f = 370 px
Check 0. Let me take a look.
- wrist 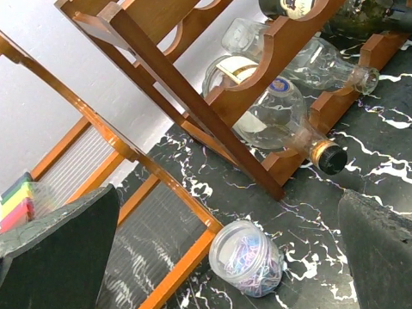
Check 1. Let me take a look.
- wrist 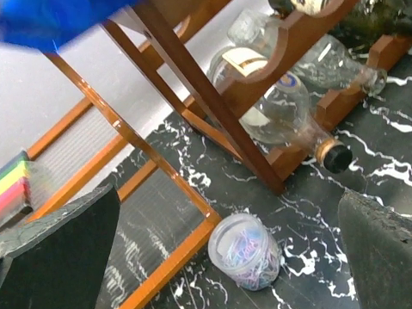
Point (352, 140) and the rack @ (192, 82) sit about 21.1 centimetres from each other.
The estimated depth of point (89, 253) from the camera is 12.5 centimetres.
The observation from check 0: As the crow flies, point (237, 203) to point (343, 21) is 26.8 centimetres.
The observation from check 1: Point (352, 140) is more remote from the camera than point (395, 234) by 32.1 centimetres.
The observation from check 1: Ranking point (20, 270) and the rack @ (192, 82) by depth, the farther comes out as the rack @ (192, 82).
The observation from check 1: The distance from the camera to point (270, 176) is 40.5 centimetres.
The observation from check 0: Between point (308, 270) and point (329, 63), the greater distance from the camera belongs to point (329, 63).
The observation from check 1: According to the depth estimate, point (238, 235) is 35.5 centimetres from the camera.
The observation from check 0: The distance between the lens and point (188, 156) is 58.0 centimetres.
